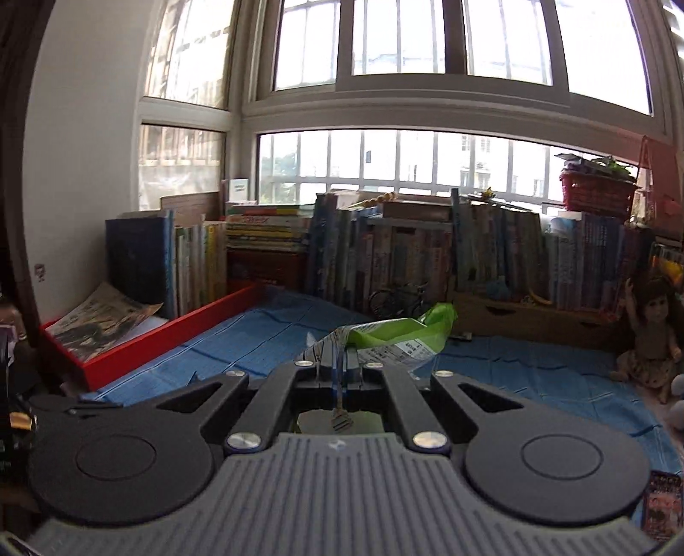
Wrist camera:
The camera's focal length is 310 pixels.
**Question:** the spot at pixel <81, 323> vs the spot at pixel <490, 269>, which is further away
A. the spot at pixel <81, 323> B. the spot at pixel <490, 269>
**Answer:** B

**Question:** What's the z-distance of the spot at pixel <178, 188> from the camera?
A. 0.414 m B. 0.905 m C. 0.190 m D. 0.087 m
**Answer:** B

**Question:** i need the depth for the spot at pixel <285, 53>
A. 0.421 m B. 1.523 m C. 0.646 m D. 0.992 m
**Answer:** D

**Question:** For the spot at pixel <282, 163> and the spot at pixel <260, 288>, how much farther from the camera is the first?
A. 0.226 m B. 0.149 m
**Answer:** A

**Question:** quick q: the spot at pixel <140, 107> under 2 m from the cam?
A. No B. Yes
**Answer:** B

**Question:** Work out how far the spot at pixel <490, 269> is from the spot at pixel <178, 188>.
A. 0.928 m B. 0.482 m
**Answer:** A

